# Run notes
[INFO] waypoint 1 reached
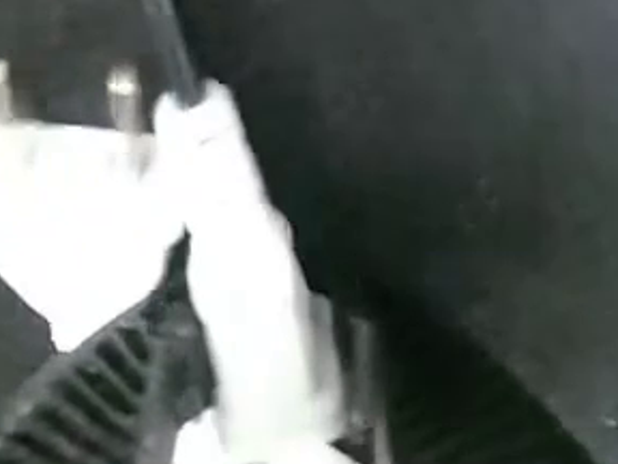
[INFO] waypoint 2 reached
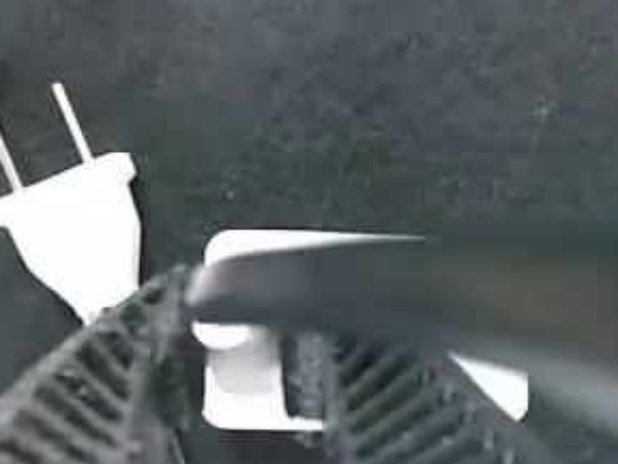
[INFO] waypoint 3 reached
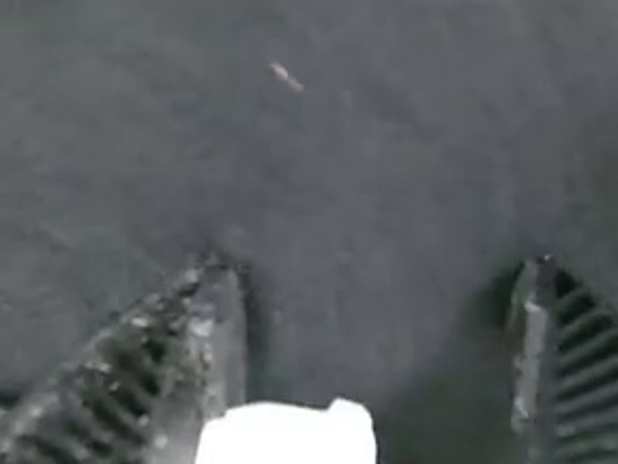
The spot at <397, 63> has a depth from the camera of 102 mm.
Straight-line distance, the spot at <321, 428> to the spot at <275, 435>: 6 mm.
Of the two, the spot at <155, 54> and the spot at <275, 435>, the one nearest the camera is the spot at <155, 54>.
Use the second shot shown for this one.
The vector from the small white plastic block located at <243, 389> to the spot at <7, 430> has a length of 35 mm.
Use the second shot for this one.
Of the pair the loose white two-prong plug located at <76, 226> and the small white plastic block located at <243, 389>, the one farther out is the loose white two-prong plug.
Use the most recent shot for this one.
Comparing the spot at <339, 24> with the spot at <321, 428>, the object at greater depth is the spot at <321, 428>.
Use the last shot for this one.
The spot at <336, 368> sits 116 mm from the camera.
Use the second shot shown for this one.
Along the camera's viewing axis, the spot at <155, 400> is 108 mm out.
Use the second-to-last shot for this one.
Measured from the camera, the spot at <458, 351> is 115 mm away.
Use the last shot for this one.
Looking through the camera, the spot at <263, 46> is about 99 mm away.
